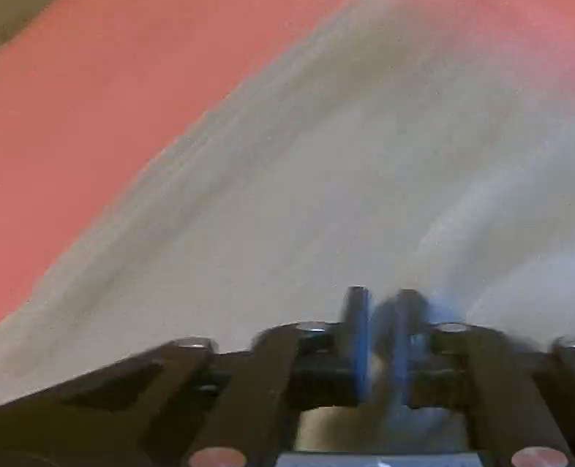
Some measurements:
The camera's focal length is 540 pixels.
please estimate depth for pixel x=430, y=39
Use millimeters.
236 millimeters
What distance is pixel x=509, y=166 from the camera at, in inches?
7.2 inches
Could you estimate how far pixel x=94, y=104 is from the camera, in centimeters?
35.4 centimeters
